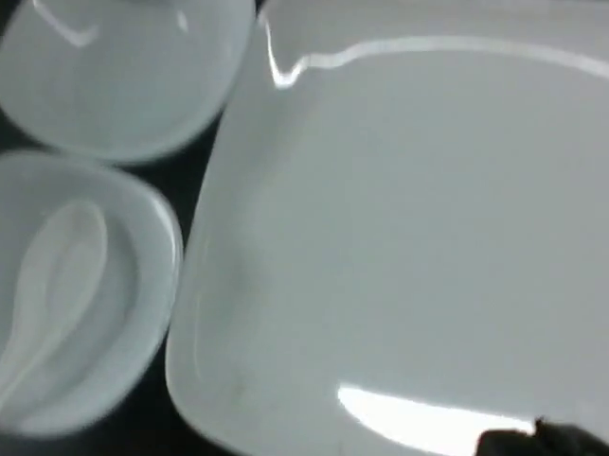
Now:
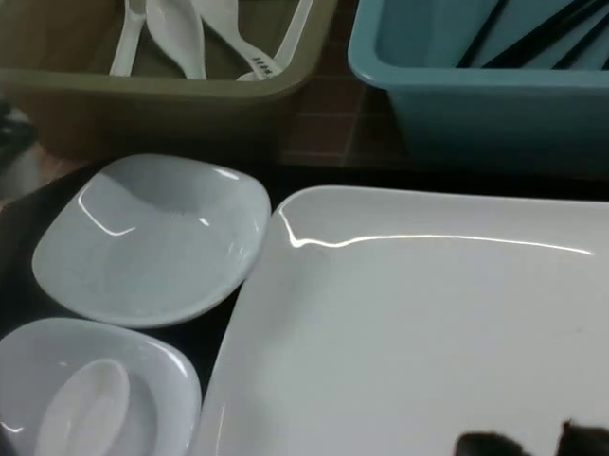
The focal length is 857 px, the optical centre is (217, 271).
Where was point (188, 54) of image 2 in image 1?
out of view
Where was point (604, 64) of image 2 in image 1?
out of view
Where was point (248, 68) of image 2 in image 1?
out of view
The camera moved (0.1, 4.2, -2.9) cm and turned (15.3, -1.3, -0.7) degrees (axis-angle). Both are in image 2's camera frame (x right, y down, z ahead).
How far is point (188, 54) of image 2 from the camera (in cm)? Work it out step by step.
Match in image 1: out of view, so can't triangulate
Depth by eye ≈ 63.0 cm
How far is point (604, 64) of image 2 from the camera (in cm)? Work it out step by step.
Match in image 1: out of view, so can't triangulate
Depth by eye ≈ 56.9 cm
